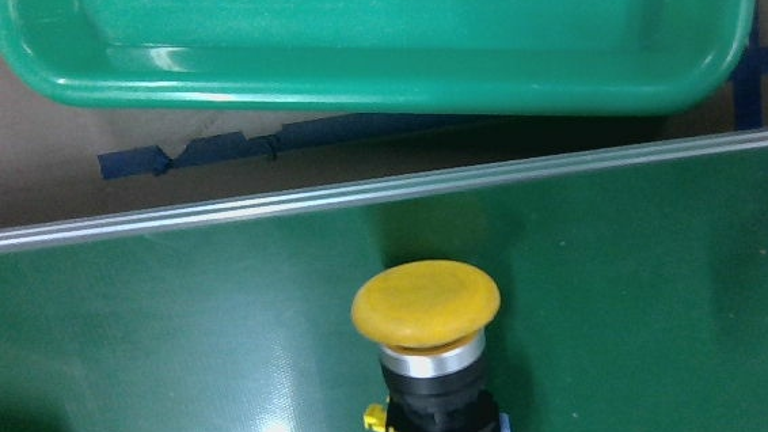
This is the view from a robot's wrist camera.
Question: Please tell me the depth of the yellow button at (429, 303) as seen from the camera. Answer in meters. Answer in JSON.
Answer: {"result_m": 0.17}

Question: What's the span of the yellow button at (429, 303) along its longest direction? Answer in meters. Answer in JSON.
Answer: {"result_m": 0.04}

